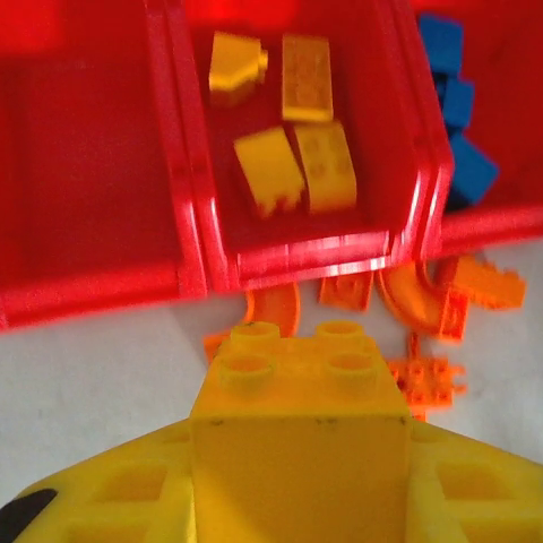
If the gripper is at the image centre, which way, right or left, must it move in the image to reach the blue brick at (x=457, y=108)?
Right.
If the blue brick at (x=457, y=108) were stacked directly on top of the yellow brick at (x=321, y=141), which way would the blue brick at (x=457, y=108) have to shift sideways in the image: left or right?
Left.
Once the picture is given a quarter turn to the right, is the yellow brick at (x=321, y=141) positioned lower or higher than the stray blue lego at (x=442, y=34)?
Higher.
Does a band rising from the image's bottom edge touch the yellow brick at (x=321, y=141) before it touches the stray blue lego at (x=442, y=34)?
Yes.
